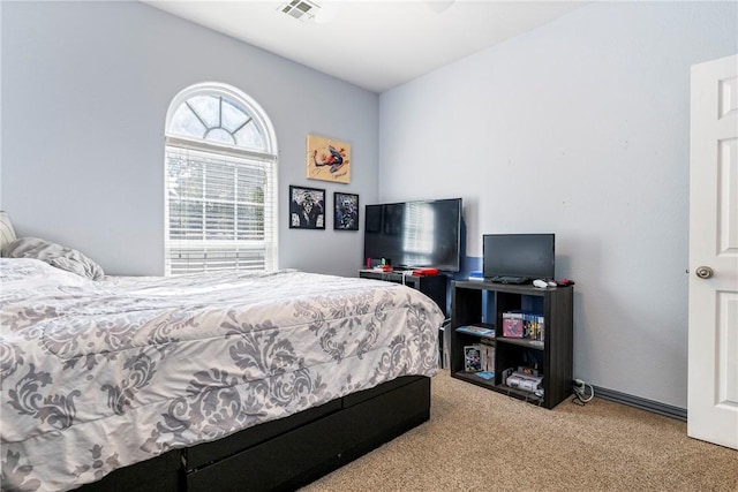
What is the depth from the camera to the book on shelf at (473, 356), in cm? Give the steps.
Edges: (472, 344), (472, 372)
Physical size across the view ≈ 22.6 cm
Size in the image = 372 - 344 = 28 px
Focal length ≈ 370 px
Distance from the camera = focal length * physical size / size in the image = 370 * 22.6 / 28 = 298.6 cm
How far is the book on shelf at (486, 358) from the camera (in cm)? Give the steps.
Edges: (486, 344), (486, 372)
Physical size across the view ≈ 21.8 cm
Size in the image = 372 - 344 = 28 px
Distance from the camera = focal length * physical size / size in the image = 370 * 21.8 / 28 = 288.1 cm
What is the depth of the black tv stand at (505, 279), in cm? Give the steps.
Edges: (484, 279), (531, 281)
Physical size across the view ≈ 33.5 cm
Size in the image = sqrt((531 - 484)^2 + (281 - 279)^2) = 47 px
Distance from the camera = focal length * physical size / size in the image = 370 * 33.5 / 47 = 263.7 cm
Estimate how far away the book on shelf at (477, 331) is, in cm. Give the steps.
Edges: (456, 328), (494, 334)
Physical size across the view ≈ 30.5 cm
Size in the image = sqrt((494 - 456)^2 + (334 - 328)^2) = 38 px
Distance from the camera = focal length * physical size / size in the image = 370 * 30.5 / 38 = 297.0 cm
